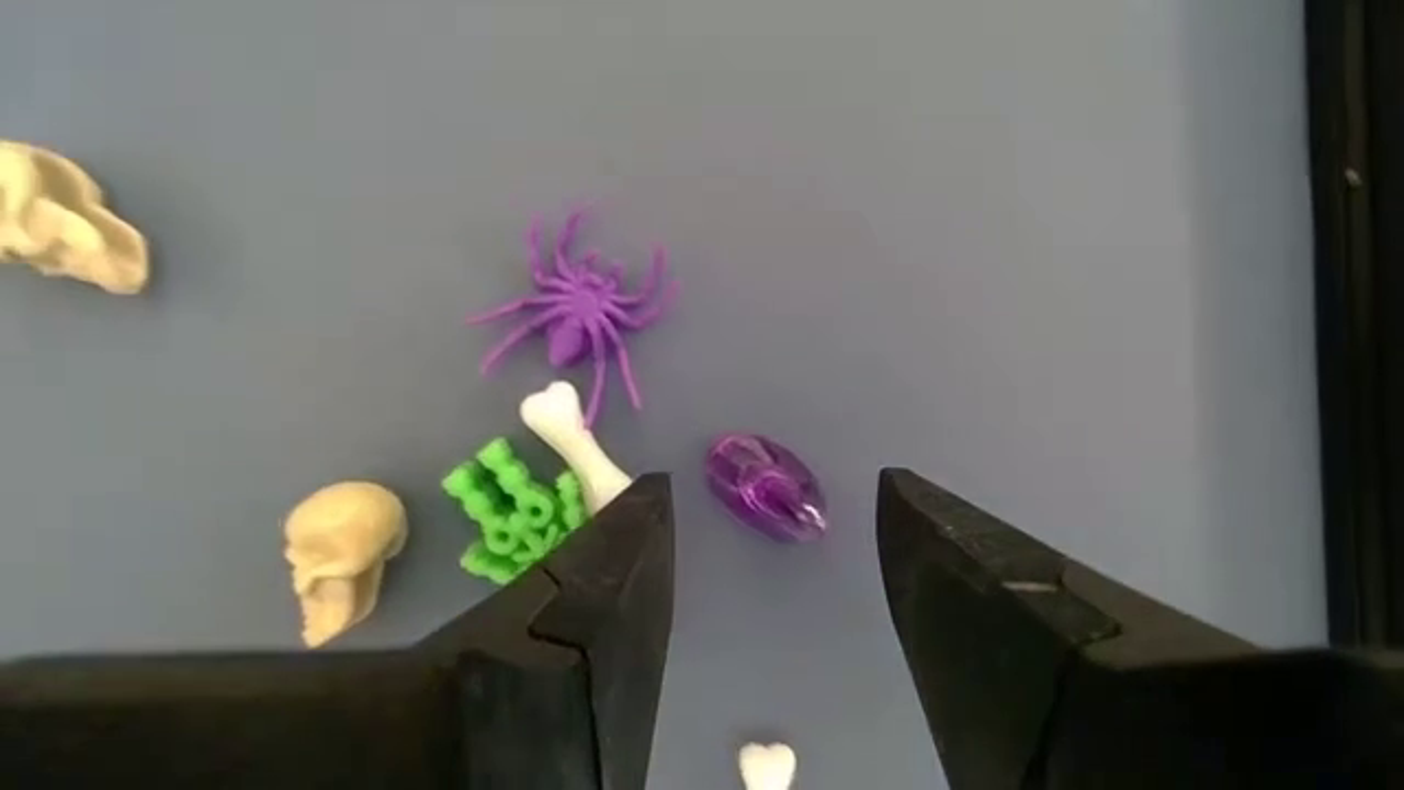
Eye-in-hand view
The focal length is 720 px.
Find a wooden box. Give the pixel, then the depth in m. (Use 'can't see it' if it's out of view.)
can't see it

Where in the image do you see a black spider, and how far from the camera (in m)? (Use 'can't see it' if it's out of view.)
can't see it

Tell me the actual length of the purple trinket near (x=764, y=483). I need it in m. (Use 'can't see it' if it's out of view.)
around 0.024 meters

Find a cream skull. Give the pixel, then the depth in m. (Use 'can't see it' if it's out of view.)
(x=345, y=549), 0.106 meters

